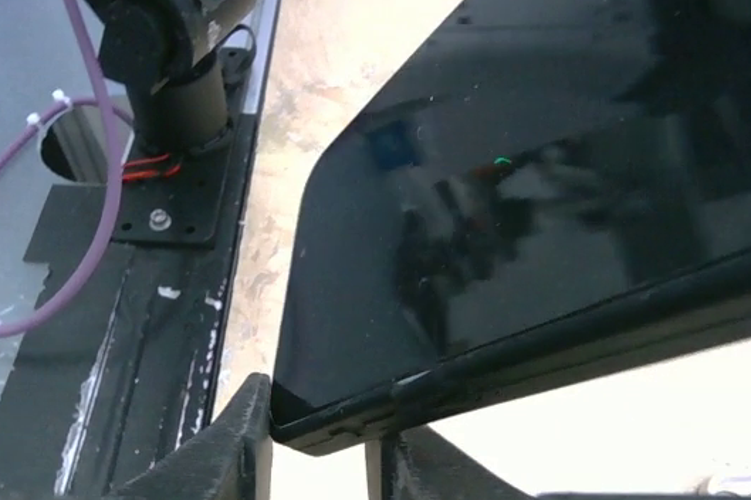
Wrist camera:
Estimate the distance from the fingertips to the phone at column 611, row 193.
I'd put it at 87 millimeters.
